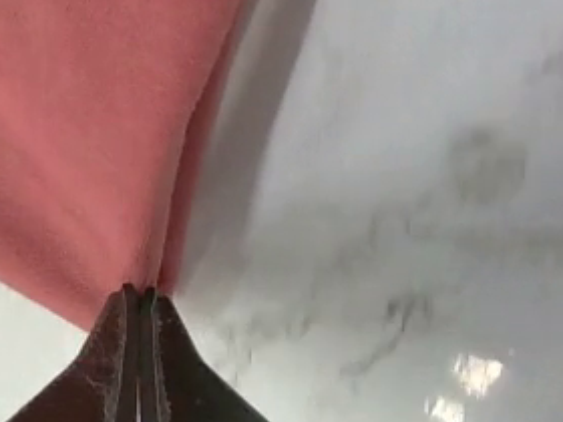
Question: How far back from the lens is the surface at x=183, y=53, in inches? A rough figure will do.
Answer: It's roughly 6 inches from the lens.

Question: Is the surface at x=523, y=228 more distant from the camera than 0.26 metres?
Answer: No.

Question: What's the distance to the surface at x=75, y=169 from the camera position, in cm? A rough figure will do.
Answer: The depth is 16 centimetres.

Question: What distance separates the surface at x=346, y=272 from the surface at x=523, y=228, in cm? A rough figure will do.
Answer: ~3 centimetres

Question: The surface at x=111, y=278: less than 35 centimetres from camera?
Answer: Yes.

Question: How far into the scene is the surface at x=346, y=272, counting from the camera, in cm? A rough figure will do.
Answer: Maybe 15 centimetres.

